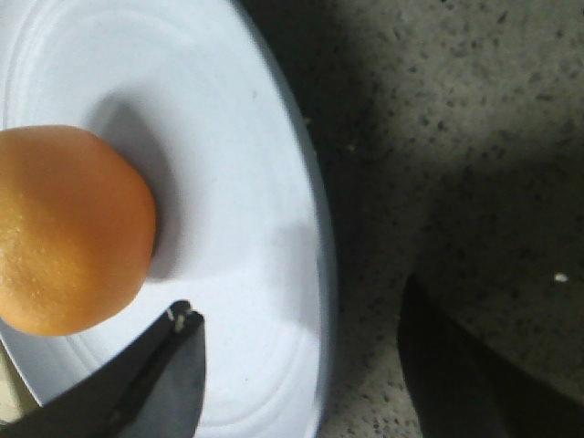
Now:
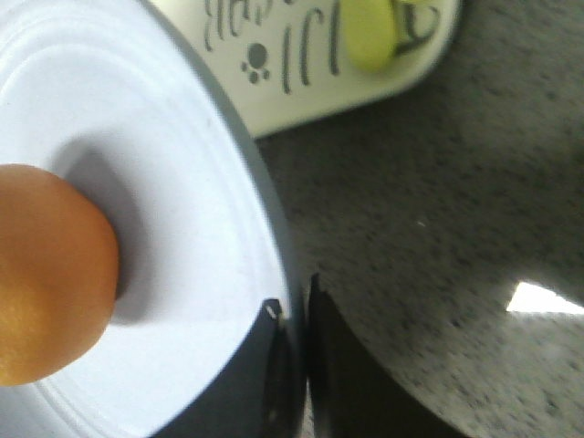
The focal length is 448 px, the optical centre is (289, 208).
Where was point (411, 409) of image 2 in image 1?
on the gripper
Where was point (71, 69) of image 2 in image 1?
out of view
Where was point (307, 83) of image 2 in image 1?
out of view
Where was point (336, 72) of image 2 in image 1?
out of view
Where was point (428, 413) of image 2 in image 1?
on the gripper
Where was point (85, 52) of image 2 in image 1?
out of view
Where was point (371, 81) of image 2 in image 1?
out of view
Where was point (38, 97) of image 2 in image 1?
out of view
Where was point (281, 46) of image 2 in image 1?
out of view
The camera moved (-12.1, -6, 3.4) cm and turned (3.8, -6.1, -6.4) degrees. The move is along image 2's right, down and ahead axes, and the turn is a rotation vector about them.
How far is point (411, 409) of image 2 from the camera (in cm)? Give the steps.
Same point in image 1: it moves with the camera, so can't triangulate
Depth by eye ≈ 6.7 cm
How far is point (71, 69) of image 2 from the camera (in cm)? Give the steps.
Same point in image 1: out of view, so can't triangulate
Depth by eye ≈ 15.6 cm
